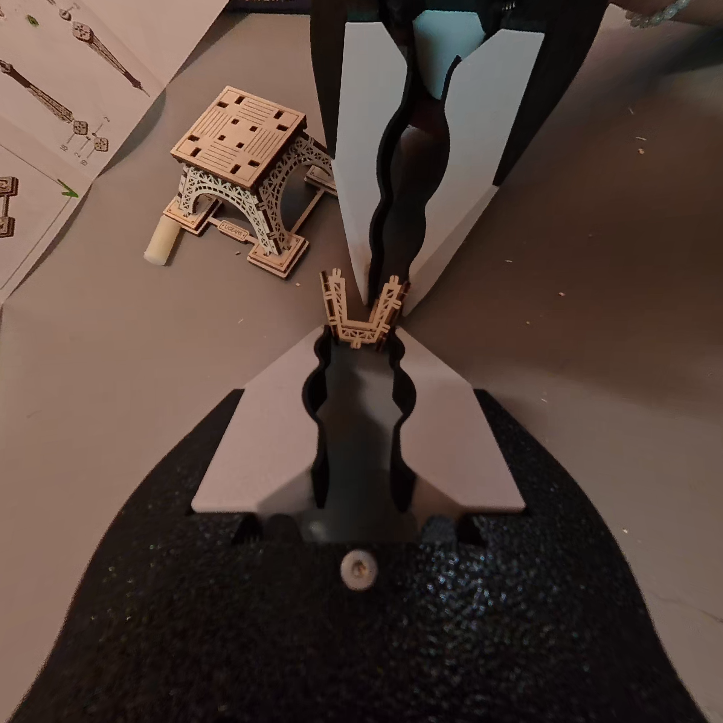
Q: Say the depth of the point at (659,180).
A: about 17.1 centimetres
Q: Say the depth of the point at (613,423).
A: about 13.9 centimetres
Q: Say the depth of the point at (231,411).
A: about 8.7 centimetres
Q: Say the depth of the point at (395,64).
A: about 10.7 centimetres
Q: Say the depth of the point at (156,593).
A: about 5.0 centimetres
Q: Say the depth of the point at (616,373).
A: about 14.4 centimetres
